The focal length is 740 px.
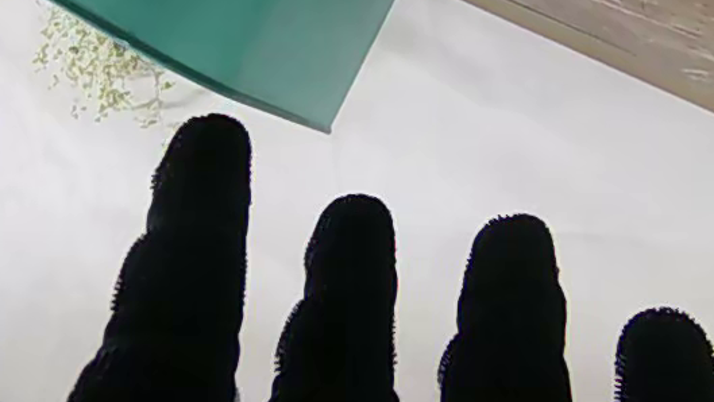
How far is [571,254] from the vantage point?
594 millimetres

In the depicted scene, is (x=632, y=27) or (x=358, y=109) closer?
(x=632, y=27)

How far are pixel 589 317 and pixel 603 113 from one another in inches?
6.10

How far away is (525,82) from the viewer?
615 millimetres

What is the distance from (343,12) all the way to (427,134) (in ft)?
0.850

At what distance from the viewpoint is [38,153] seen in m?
0.754

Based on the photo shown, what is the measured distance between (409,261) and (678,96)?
0.240m

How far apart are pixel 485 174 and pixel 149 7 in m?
0.399

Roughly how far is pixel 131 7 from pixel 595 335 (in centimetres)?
44.2

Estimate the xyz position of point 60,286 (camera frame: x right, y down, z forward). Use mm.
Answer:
(-304, 88, 740)

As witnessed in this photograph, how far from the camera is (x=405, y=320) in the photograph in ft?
2.054

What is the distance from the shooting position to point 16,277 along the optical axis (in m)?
0.754

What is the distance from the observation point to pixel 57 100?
75.1 cm

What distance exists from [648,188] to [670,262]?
5.5 centimetres

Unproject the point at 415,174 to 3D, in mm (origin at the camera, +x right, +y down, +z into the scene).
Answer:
(47, -24, 635)

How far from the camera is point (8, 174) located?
2.505ft

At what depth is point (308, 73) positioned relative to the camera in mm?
386

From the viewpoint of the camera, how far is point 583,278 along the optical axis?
0.590 metres

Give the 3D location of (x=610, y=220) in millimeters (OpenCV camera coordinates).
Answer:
(189, 12, 589)
